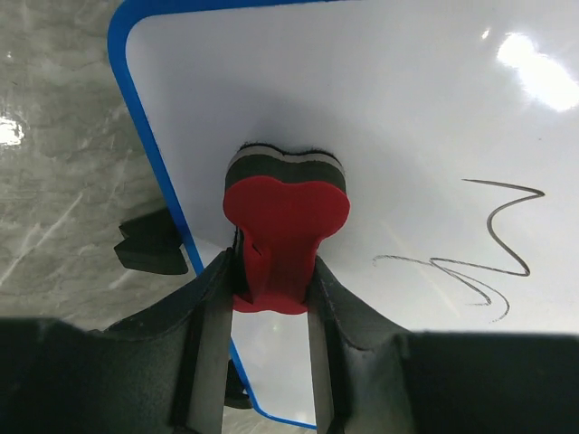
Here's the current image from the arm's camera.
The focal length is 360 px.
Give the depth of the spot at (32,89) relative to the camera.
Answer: 12.3 cm
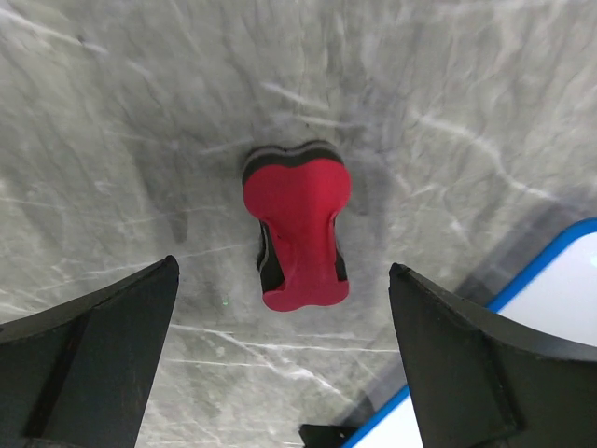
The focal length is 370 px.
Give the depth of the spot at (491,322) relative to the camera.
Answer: 8.6 cm
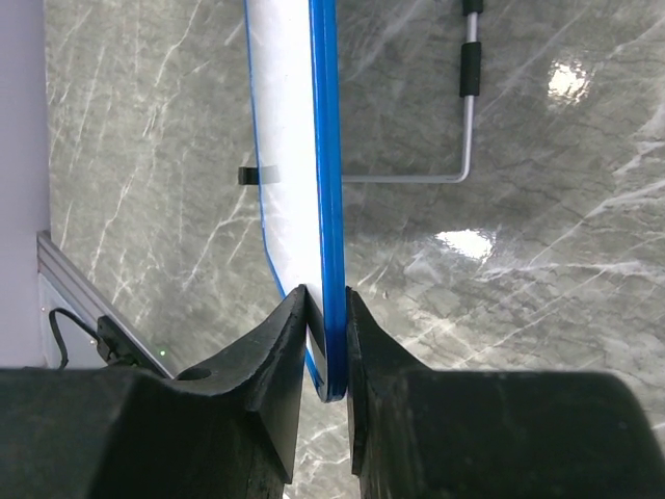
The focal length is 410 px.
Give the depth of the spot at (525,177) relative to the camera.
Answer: 21.8 cm
